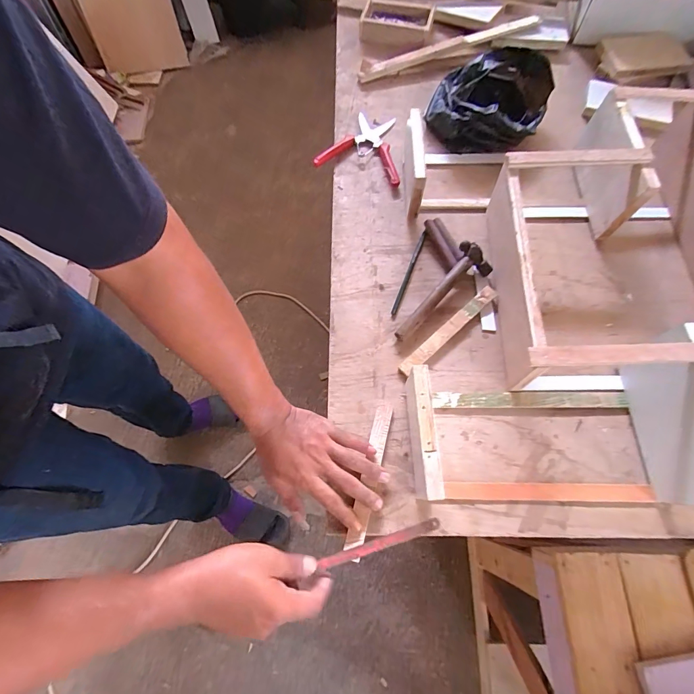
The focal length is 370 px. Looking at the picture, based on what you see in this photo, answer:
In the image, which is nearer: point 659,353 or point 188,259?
point 188,259

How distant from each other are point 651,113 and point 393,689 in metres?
1.365

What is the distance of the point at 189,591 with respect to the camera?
1.076 ft

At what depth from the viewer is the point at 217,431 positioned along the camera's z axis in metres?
1.222

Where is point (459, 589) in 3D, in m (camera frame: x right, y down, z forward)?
(0.306, 0.663, 1.004)

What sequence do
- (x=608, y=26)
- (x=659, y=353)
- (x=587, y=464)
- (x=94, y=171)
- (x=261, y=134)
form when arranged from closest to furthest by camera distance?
(x=94, y=171), (x=659, y=353), (x=587, y=464), (x=608, y=26), (x=261, y=134)

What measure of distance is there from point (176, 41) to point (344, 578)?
224.2 cm

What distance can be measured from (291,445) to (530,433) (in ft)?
1.015

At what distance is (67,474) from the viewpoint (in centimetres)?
55.9

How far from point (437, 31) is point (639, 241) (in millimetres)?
555

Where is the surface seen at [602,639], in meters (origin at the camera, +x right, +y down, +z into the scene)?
(0.364, 0.417, 0.523)

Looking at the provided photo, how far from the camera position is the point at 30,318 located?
470 mm

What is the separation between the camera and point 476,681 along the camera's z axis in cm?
92.4

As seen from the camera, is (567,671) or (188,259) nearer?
(188,259)

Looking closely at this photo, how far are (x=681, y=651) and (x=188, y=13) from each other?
8.060 feet

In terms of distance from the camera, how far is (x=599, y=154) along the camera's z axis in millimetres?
491

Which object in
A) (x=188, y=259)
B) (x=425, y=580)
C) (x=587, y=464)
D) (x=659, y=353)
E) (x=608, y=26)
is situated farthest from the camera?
(x=425, y=580)

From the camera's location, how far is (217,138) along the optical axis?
1701 millimetres

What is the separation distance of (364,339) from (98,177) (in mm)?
365

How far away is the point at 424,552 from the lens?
3.422 feet

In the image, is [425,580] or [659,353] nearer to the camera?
[659,353]

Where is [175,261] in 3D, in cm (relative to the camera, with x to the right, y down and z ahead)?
(-15.1, -7.5, 32.3)

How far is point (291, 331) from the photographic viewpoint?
1.307m
